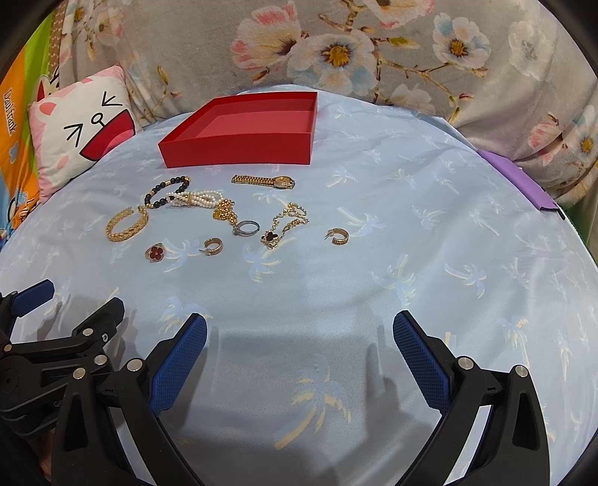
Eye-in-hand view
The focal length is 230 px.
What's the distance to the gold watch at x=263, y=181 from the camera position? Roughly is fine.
Maybe 27 centimetres.
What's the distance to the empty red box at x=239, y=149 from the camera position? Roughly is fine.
Maybe 29 centimetres.
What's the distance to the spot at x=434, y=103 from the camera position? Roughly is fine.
Maybe 44 centimetres.
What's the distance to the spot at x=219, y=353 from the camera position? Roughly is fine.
Maybe 13 centimetres.
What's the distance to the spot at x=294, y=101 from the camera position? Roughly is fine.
Maybe 43 centimetres.
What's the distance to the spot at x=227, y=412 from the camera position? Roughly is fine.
Maybe 10 centimetres.
